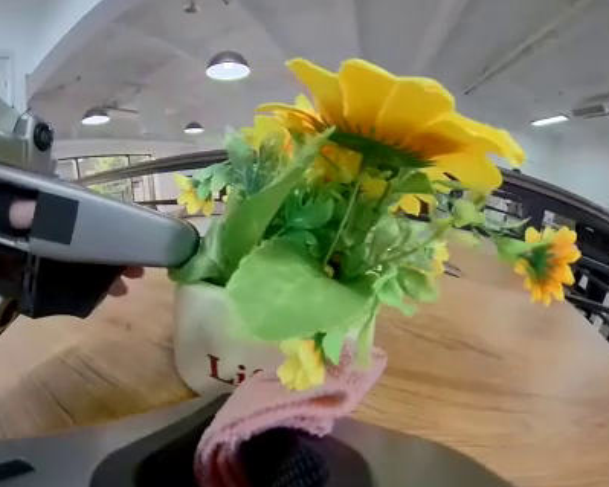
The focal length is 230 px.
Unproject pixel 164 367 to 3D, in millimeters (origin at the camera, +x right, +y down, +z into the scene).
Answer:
(-101, 91, 134)

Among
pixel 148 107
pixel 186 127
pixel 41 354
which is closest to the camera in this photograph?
pixel 41 354

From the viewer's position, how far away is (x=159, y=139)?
4957mm

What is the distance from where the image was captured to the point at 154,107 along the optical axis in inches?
164.35

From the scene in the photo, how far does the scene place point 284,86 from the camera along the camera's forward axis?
493.3 centimetres

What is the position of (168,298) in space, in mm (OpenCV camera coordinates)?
(-150, 59, 222)

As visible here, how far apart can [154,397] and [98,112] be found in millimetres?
5422

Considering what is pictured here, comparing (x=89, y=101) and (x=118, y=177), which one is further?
(x=89, y=101)

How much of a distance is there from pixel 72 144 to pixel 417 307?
611.3 cm

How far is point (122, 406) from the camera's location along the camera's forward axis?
94 millimetres

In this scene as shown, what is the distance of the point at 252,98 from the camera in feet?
16.767

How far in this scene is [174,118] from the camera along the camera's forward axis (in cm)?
473.3

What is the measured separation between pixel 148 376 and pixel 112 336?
2.78 inches

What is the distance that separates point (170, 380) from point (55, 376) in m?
0.105

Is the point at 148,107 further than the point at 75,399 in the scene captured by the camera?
Yes

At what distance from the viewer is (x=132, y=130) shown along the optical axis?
4165 mm

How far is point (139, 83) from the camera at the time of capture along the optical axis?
137.53 inches
